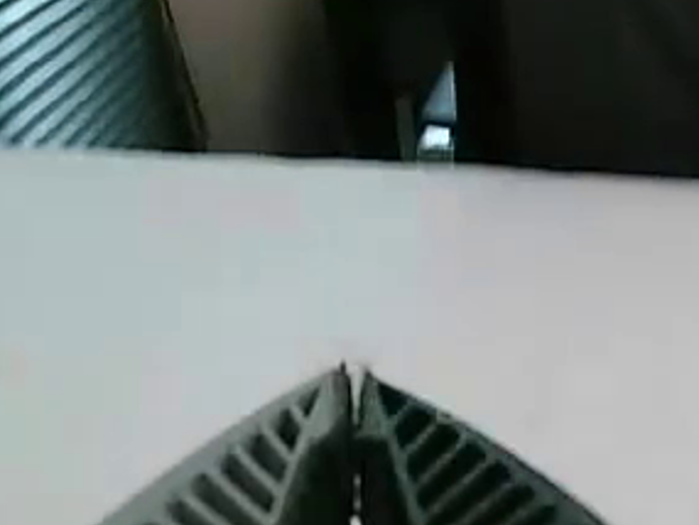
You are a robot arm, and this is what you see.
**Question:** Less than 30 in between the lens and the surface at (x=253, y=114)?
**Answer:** No

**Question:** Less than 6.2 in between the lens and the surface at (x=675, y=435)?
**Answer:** No

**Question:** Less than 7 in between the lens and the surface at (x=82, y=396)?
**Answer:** No

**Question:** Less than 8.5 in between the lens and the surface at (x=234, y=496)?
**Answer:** Yes

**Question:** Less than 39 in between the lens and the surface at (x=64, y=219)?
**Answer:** Yes

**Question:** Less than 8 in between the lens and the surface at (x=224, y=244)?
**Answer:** No

